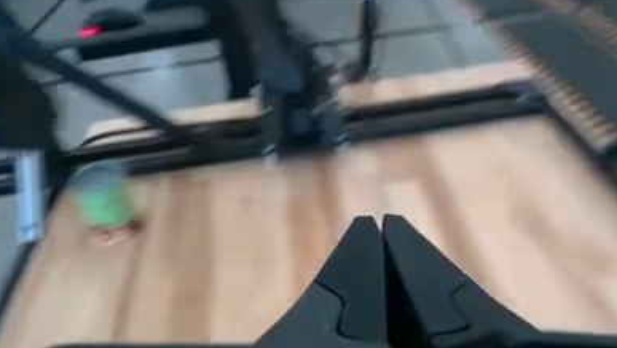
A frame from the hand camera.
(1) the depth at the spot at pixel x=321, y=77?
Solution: About 71.7 cm.
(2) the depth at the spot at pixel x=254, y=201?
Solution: About 69.8 cm.
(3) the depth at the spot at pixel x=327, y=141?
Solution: About 77.5 cm.
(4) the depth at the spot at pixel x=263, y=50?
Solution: About 63.5 cm.
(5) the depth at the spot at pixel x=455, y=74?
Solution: About 91.8 cm.
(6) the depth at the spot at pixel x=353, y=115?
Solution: About 83.5 cm.
